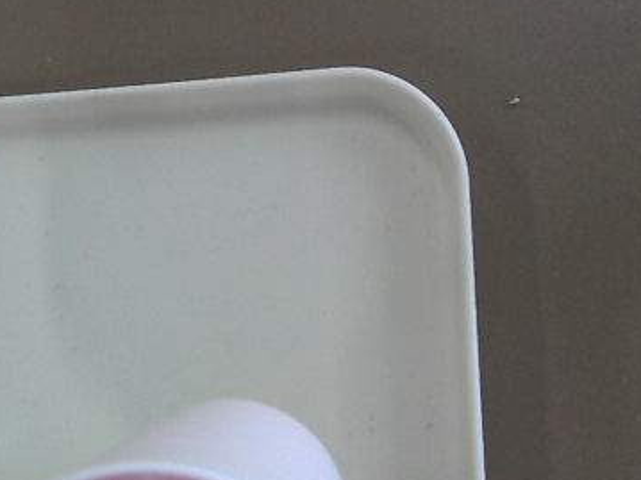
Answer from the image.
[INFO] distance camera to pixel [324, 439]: 24.7 cm
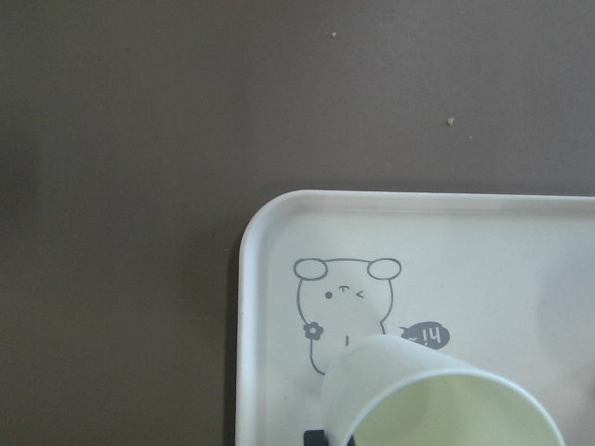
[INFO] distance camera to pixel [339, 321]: 23.7 cm
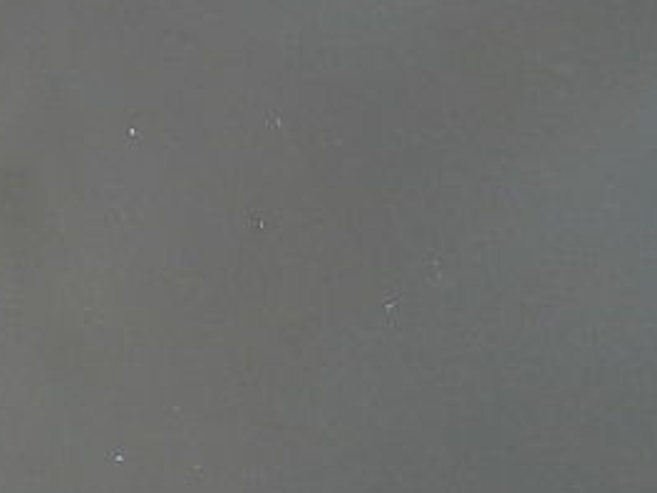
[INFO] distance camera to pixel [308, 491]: 44.7 cm
